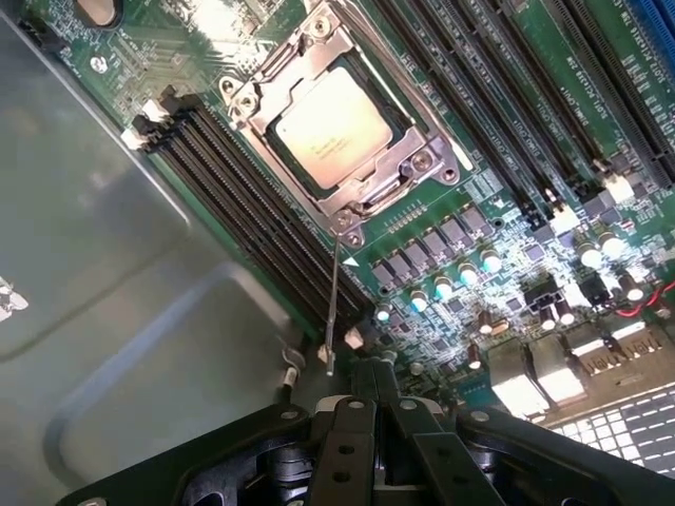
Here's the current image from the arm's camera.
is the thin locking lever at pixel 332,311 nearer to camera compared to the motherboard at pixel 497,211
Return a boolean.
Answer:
false
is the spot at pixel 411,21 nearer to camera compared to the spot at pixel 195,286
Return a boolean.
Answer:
true
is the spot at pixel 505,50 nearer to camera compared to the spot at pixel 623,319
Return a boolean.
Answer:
true
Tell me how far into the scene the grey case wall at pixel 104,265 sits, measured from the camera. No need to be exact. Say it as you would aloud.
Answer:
seven inches
